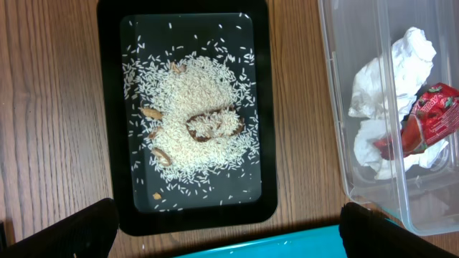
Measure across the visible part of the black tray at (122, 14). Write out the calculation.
Physical span ≈ 21.0 cm
Edge pixels: (106, 118), (272, 108)
Apparent span = √((272 - 106)² + (118 - 108)²) = 166 px
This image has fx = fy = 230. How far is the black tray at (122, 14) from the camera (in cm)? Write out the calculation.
Depth = focal length · physical span / apparent span = 230 · 21.0 / 166 = 29.1 cm
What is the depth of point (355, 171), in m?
0.326
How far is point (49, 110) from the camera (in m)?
0.278
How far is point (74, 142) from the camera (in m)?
0.283
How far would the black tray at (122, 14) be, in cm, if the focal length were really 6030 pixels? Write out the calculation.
Depth = focal length · physical span / apparent span = 6030 · 21.0 / 166 = 762.8 cm
